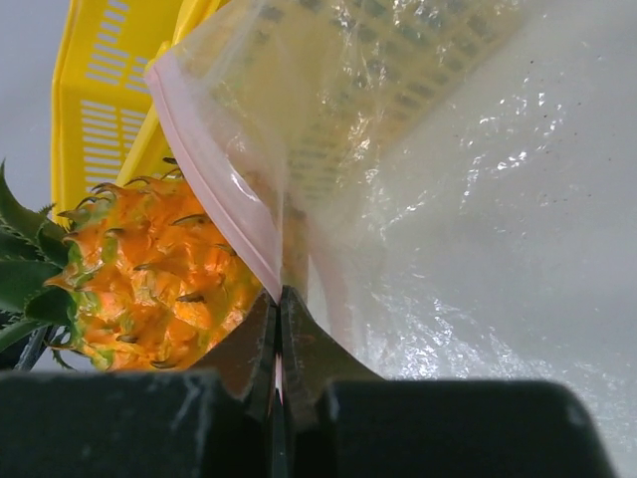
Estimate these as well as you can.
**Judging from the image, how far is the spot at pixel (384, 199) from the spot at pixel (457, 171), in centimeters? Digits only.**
5.8

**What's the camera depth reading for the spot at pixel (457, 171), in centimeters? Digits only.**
33.8

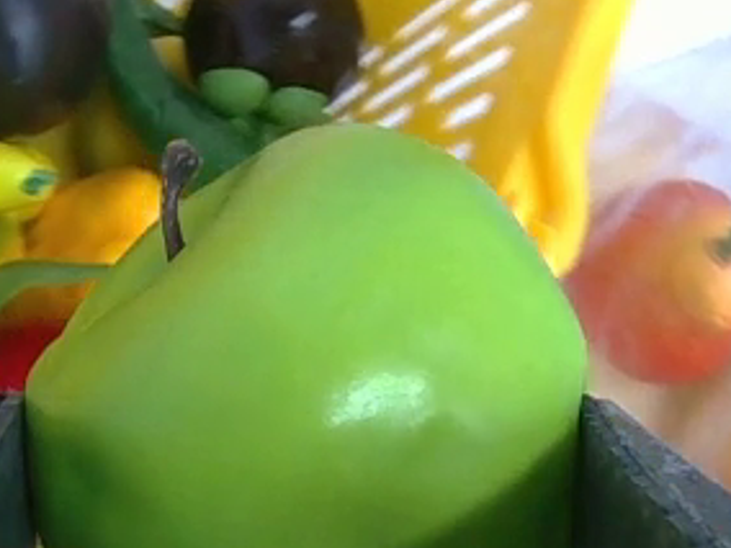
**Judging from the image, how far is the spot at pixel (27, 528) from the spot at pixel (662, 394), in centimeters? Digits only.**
23.0

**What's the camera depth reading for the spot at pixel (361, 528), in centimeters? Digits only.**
11.9

